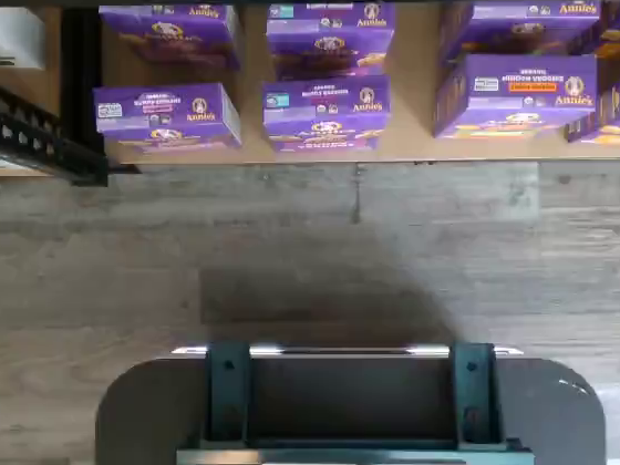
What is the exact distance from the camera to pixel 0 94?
2.225 feet

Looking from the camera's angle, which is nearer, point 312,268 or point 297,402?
point 297,402

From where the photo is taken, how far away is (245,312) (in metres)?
1.036

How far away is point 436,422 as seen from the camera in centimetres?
67.4

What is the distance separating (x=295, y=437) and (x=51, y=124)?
47.4cm

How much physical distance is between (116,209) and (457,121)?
54.1cm

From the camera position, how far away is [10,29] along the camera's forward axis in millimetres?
883

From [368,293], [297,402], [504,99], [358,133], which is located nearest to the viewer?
[297,402]

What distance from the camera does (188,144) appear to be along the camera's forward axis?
89.9 cm

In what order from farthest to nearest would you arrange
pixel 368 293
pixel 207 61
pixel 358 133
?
pixel 368 293, pixel 207 61, pixel 358 133

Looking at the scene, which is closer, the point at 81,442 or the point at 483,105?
the point at 483,105

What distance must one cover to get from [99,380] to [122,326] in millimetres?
93

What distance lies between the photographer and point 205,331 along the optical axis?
1.037 metres

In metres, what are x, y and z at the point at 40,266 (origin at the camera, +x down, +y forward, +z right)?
(0.053, 1.047, -0.423)

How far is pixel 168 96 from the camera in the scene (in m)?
0.750

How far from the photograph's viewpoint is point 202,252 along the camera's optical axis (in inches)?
40.96

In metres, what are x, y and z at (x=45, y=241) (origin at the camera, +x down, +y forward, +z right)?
(0.015, 1.047, -0.414)

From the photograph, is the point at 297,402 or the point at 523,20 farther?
the point at 523,20

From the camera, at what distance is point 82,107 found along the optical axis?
0.937 m

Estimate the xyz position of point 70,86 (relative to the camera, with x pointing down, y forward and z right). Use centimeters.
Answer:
(-19.9, 92.3, -32.8)

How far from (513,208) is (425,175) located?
0.142m

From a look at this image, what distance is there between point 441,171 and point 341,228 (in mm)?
176

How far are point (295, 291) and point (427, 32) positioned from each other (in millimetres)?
427
